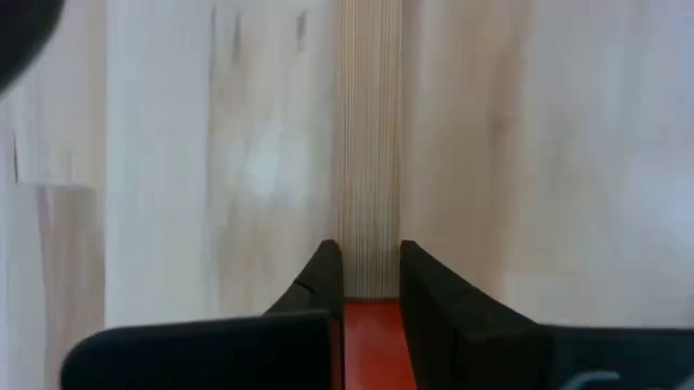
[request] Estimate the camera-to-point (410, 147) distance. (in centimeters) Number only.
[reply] 14.3
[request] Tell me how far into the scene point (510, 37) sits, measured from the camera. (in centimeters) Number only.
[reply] 13.8
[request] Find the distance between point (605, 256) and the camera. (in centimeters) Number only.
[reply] 14.6
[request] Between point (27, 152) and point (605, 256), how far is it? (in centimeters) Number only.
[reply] 24.6
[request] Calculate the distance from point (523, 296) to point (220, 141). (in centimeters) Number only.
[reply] 14.3
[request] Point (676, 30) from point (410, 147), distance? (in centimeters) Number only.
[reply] 11.4
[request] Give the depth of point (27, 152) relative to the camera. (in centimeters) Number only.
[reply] 14.5
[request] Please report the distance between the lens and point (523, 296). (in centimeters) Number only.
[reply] 14.9
